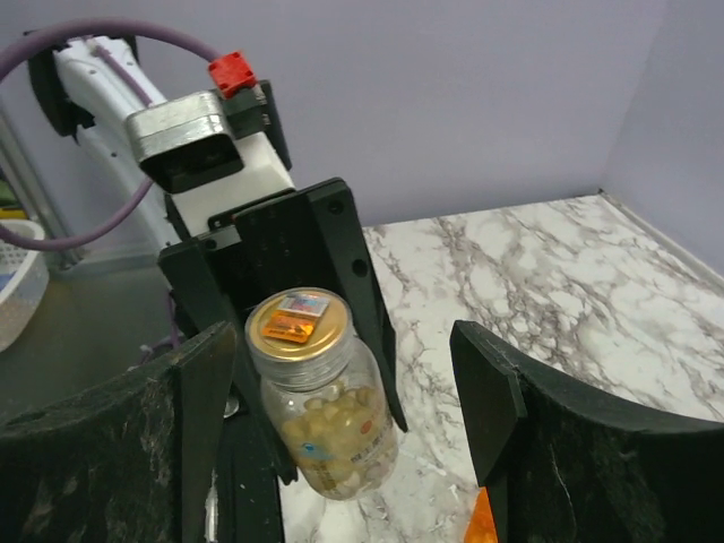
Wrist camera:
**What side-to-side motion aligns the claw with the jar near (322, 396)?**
left: 0.9 cm

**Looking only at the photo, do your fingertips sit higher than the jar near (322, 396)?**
yes

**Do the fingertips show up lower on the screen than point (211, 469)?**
no

